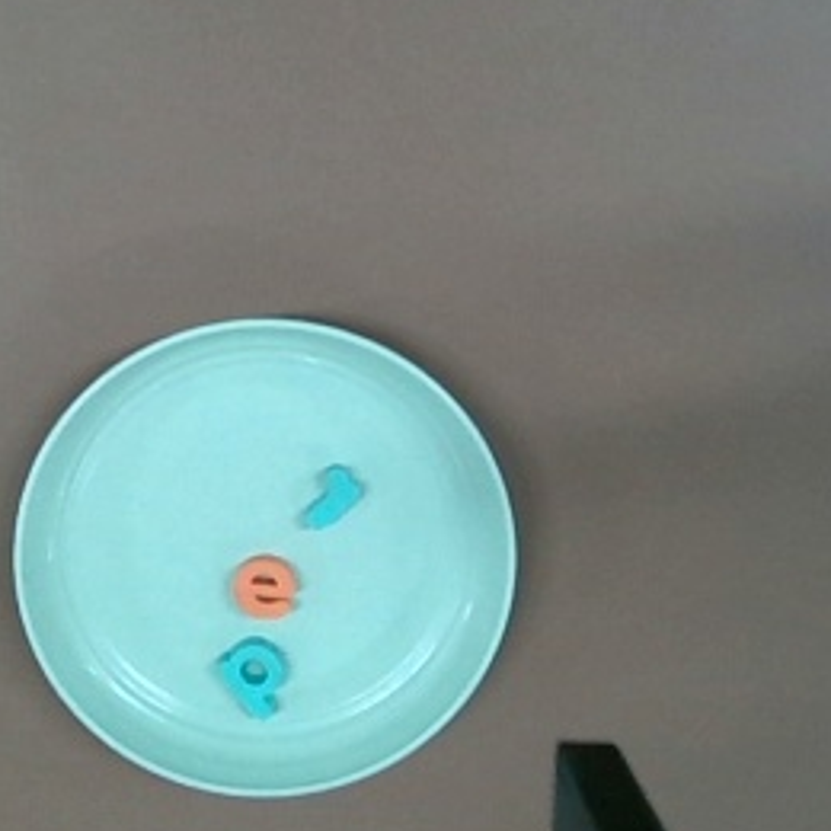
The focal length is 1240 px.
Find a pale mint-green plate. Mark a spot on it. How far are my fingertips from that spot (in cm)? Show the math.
Where the fingertips would meet: at (201, 768), depth ~ 16.4 cm
Pale mint-green plate: at (186, 465), depth ~ 50.2 cm
Ahead = object depth - fingertip depth = 50.2 - 16.4 = 33.8 cm
Right of the fingertips ~ -2.8 cm
Down from the fingertips ~ 0.0 cm
Straight-line distance = sqrt(ahead**2 + right**2 + down**2) = sqrt(33.8**2 + (-2.8)**2 + 0.0**2) = 33.9 cm
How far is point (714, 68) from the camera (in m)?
0.481
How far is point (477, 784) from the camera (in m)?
0.528
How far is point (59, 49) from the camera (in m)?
0.480
